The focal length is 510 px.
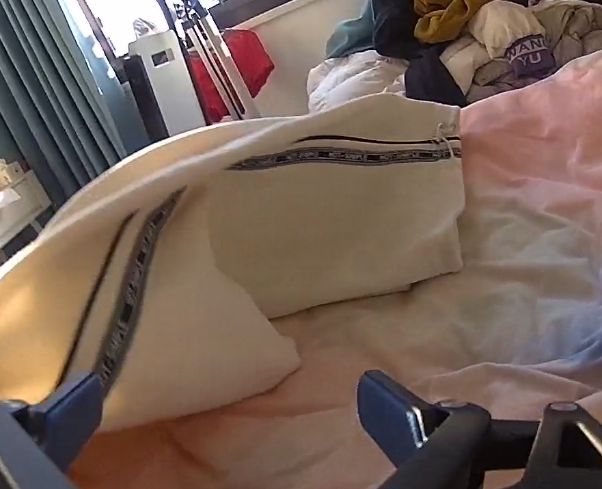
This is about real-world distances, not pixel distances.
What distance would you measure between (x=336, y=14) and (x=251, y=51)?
30.8 centimetres

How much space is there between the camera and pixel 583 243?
0.350 m

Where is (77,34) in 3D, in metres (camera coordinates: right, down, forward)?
(-0.776, -0.765, 1.586)

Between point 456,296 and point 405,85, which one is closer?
point 456,296

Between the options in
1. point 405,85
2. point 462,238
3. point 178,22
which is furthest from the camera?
point 178,22

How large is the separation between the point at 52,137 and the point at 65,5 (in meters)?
0.533

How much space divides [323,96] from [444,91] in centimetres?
32.1

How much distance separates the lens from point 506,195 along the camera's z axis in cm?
43.3

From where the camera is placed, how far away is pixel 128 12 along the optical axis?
1.746m

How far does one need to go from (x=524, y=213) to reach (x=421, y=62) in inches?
31.78

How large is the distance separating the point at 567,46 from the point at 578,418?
3.704ft

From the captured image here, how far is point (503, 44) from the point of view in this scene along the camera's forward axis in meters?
0.992

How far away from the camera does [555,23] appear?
95.7 centimetres

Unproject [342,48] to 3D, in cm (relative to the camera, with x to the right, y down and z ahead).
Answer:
(13.0, -55.8, 137.9)

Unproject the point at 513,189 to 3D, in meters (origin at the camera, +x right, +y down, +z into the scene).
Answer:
(0.196, -0.050, 0.437)

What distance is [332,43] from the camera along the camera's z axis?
1426mm

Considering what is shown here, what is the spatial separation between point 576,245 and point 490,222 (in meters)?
0.083

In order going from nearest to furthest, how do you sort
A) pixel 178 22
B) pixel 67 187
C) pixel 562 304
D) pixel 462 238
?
1. pixel 562 304
2. pixel 462 238
3. pixel 178 22
4. pixel 67 187

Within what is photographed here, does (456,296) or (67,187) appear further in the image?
(67,187)

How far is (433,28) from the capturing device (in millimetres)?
1100

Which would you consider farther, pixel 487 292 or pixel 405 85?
pixel 405 85

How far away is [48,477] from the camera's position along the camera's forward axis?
0.062 m

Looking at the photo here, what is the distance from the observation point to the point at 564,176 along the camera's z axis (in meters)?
0.425
